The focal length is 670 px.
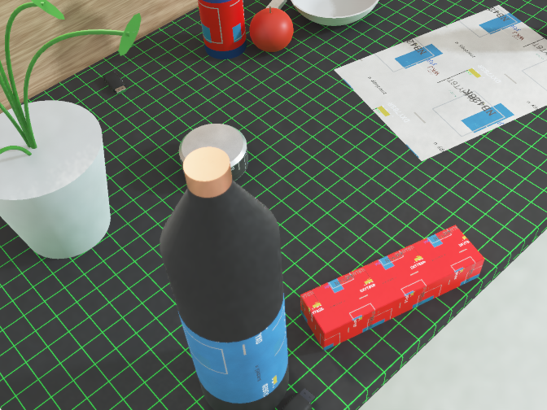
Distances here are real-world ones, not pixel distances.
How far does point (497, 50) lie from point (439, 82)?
11.3cm

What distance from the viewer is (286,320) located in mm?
704

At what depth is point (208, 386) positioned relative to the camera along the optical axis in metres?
0.602

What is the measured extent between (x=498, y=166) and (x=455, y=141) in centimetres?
6.4

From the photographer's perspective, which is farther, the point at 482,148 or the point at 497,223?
the point at 482,148

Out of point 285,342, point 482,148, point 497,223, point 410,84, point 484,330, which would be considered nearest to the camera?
point 285,342

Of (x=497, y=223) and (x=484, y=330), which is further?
(x=484, y=330)

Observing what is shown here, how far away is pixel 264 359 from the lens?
557mm

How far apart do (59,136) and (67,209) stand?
8.1 cm

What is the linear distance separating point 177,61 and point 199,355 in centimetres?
55.8

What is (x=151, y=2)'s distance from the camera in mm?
1064

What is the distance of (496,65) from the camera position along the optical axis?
0.950 meters

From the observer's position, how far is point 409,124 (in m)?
0.882

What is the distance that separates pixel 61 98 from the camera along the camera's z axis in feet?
3.120

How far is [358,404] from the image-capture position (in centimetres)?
65.8

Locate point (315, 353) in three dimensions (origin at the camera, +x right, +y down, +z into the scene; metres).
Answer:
(0.042, 0.151, 0.678)

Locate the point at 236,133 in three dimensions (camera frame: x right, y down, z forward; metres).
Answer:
(-0.047, -0.090, 0.838)
